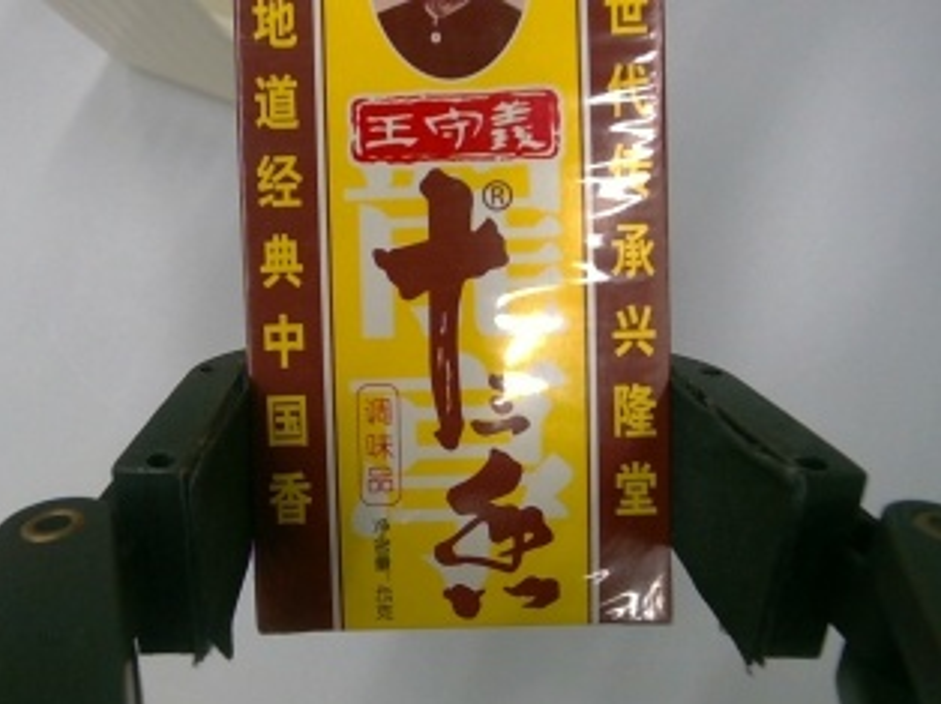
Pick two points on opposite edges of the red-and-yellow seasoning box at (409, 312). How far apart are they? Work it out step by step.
Actual size ≈ 5.1 cm
Endpoints: (251, 316), (667, 308)
Apparent size = √((667 - 251)² + (316 - 308)²) = 416 px
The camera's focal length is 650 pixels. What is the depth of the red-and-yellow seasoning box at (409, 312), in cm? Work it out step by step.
Distance = focal length × actual size / apparent size = 650 × 5.1 / 416 = 8.0 cm
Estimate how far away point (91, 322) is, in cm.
23.6
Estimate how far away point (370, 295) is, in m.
0.08
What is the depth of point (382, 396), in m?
0.08
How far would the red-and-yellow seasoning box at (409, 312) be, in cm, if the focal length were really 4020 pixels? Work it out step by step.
Distance = focal length × actual size / apparent size = 4020 × 5.1 / 416 = 49.3 cm
